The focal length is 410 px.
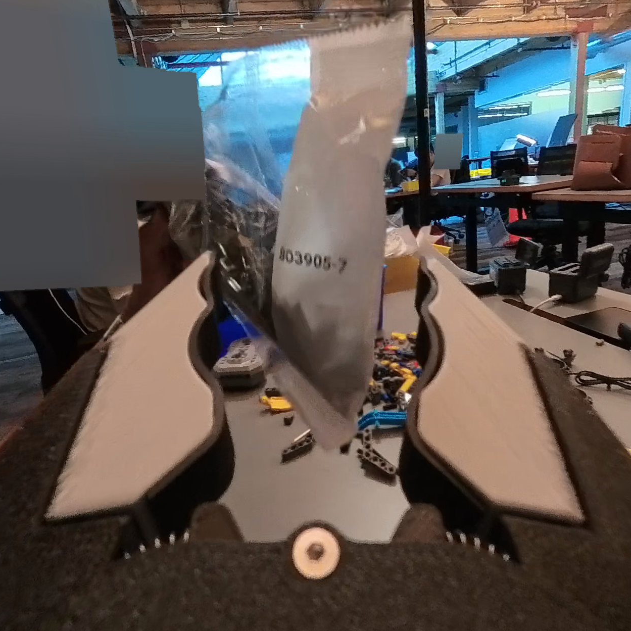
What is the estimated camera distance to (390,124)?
0.392 ft

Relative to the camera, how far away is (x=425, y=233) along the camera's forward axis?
0.883 meters

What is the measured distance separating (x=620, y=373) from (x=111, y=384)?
525mm

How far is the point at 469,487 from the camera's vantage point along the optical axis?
0.066 m

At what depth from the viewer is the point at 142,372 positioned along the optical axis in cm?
8.6

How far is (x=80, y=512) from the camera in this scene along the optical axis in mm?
63

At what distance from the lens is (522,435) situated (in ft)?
0.237

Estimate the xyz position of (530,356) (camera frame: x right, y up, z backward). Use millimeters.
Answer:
(47, -8, -88)

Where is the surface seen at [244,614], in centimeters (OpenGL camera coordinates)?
(-0.8, -3.4, -4.9)

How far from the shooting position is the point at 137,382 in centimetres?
8.4

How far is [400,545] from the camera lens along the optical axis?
0.178ft

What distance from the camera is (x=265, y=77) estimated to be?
160 mm

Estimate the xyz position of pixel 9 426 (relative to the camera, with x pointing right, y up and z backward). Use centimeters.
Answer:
(-148.0, -52.4, -205.5)

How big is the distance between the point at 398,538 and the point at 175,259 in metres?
0.320
